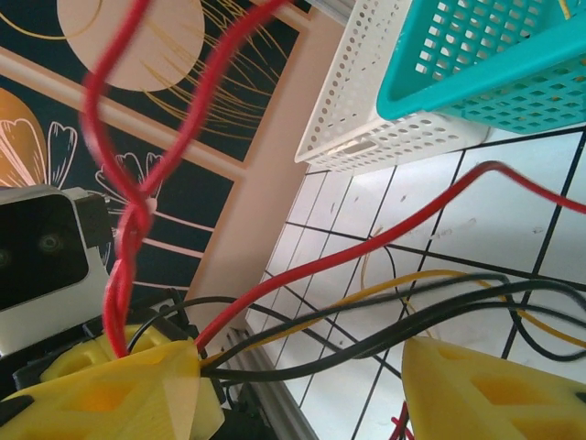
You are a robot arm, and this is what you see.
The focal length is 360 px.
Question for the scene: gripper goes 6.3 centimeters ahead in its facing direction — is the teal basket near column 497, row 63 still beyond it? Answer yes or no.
yes

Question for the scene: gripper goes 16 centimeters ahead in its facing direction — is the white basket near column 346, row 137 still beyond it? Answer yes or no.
yes

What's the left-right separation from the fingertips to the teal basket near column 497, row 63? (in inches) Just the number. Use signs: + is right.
3.5

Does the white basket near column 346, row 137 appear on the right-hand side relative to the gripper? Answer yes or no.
yes

